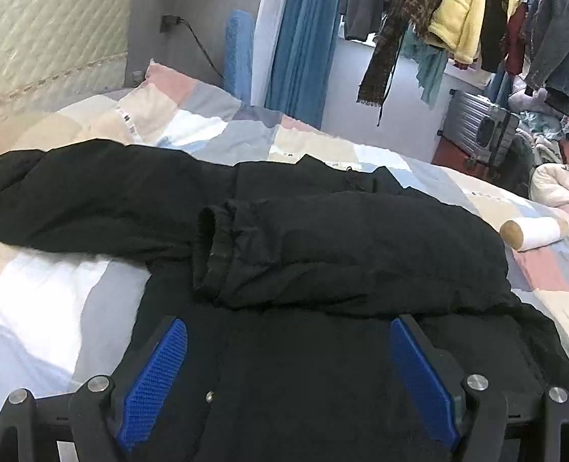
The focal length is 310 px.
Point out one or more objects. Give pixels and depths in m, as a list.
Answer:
- patchwork quilt [40,306]: 0.272 m
- black padded jacket [343,246]: 0.329 m

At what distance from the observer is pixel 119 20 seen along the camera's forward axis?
808 millimetres

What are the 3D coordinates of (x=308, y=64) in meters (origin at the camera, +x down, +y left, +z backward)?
(-1.164, -0.161, -1.958)

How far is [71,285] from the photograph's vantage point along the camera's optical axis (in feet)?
1.01

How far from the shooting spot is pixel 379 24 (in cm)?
137.5

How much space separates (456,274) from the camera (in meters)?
0.34

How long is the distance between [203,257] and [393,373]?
24.0cm

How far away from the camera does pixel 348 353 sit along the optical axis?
277 mm

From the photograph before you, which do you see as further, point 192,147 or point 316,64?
point 316,64

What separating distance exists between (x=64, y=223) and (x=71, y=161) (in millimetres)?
92

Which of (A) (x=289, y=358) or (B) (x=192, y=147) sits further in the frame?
(B) (x=192, y=147)

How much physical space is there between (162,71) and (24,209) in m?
0.68

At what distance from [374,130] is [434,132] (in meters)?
0.51

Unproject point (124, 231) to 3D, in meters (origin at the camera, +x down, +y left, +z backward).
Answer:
(0.000, 0.203, -0.361)

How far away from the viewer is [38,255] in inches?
12.87

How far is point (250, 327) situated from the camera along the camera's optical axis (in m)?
0.29

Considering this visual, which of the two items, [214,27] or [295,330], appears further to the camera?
[214,27]

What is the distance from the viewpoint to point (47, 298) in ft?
0.93
